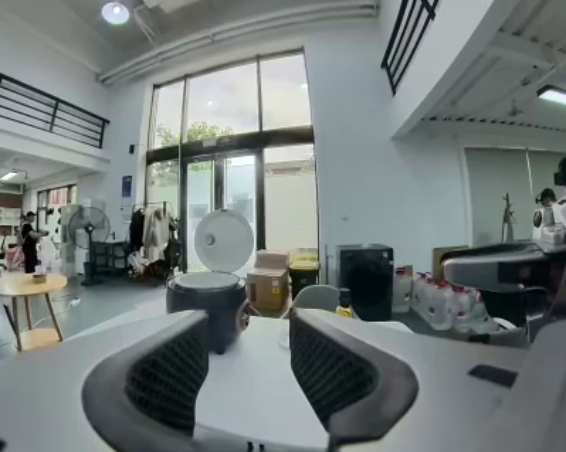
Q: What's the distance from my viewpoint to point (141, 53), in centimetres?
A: Approximately 403.6 centimetres
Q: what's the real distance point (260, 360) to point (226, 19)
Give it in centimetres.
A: Approximately 619.6 centimetres
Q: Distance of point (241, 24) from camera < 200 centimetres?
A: No
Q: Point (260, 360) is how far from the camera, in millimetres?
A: Approximately 664 millimetres
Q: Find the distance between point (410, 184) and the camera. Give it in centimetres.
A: Approximately 360.0 centimetres
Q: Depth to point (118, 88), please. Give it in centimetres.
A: Approximately 460.4 centimetres
